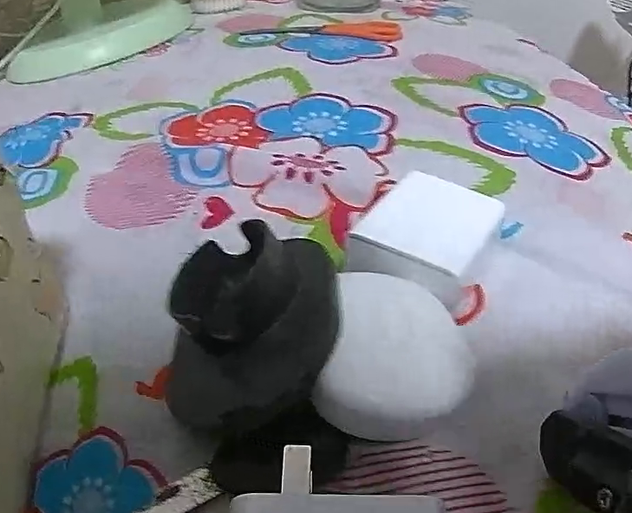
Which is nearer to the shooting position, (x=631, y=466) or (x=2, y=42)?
(x=631, y=466)

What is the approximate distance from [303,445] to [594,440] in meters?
0.067

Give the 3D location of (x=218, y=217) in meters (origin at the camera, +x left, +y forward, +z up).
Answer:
(0.039, 0.213, 0.016)

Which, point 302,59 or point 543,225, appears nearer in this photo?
point 543,225

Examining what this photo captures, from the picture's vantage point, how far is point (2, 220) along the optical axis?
131 mm

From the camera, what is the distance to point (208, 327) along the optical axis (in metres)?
0.137

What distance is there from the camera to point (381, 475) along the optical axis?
0.128 m

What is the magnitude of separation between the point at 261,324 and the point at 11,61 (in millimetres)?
433

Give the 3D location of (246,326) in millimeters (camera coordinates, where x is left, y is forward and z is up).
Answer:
(18, 135, -18)

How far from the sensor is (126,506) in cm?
12.2

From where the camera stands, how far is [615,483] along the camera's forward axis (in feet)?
0.288

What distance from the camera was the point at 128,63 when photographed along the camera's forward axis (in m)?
0.381

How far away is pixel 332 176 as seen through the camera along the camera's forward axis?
0.763 feet

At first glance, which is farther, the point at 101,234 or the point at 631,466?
the point at 101,234

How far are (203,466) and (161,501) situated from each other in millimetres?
15

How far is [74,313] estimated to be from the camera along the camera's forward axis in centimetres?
17.7

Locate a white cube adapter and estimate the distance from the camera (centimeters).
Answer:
[427, 233], 16.5 centimeters

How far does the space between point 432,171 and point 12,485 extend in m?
0.205
